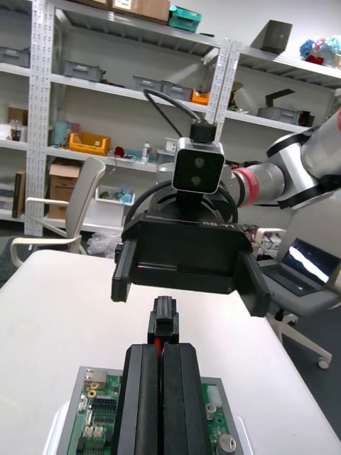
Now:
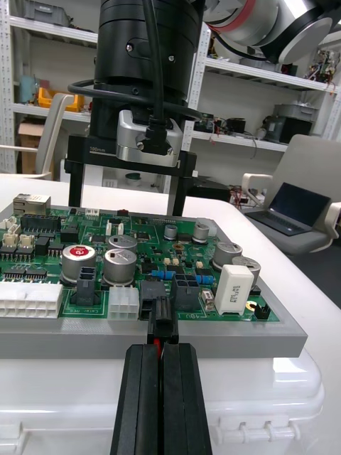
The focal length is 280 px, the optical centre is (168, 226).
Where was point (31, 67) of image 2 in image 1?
[64, 111]
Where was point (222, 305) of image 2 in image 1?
out of view
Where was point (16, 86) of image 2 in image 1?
[50, 130]
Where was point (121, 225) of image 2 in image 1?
hidden
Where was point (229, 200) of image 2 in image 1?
hidden
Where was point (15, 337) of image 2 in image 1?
out of view
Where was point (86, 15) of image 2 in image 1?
[117, 68]
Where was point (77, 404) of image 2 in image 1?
out of view
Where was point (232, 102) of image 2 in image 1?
[250, 147]
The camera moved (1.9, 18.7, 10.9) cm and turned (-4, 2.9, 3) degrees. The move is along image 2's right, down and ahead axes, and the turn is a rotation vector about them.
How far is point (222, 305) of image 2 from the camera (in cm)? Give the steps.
Match in image 1: out of view, so can't triangulate
Depth by eye ≈ 14.5 cm
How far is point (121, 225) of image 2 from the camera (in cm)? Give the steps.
Match in image 1: hidden, so can't triangulate
Depth by eye ≈ 23.5 cm
